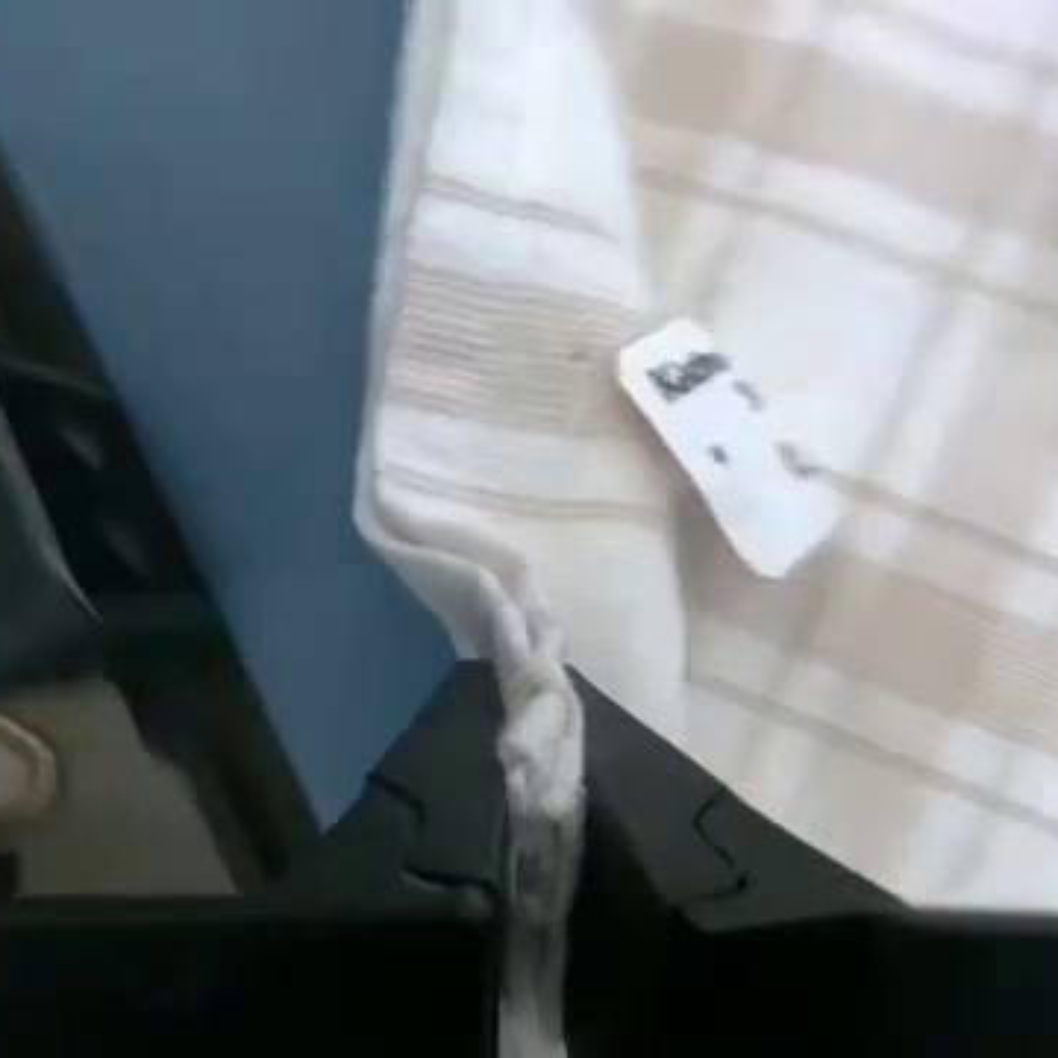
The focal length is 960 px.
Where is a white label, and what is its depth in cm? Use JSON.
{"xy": [747, 468], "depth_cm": 15.4}
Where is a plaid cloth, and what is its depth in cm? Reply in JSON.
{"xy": [997, 210], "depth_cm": 16.2}
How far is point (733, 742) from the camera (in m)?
0.16
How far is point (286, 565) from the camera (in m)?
0.18
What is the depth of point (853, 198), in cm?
16.5
